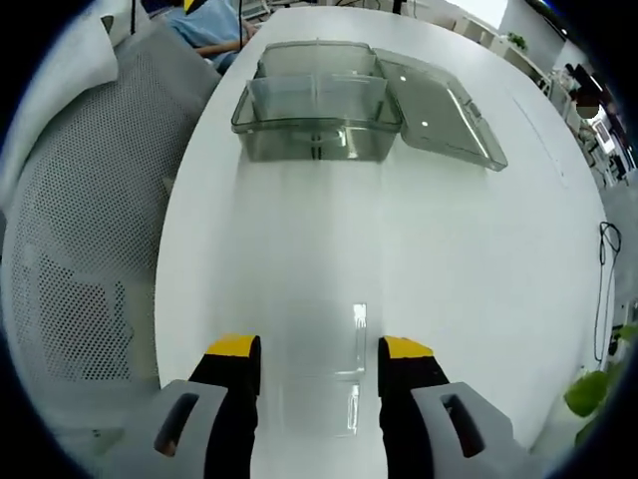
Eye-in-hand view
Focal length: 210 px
<question>Give me the range from the camera to the point at [230, 236]. Say it as you would aloud.</question>
<answer>fourteen centimetres</answer>
<question>Give me the range from the camera to the point at [202, 285]. Say it as you would aloud.</question>
<answer>thirteen centimetres</answer>
<question>Give me the range from the camera to the point at [237, 357]. Say it as you would aloud.</question>
<answer>eight centimetres</answer>
<question>Give me the range from the camera to the point at [263, 413]. Say it as you would aloud.</question>
<answer>eleven centimetres</answer>
<question>Give me the range from the camera to the point at [217, 177]. Say it as you would aloud.</question>
<answer>sixteen centimetres</answer>
<question>Give me the range from the camera to the point at [399, 355]. Say it as you would aloud.</question>
<answer>eight centimetres</answer>
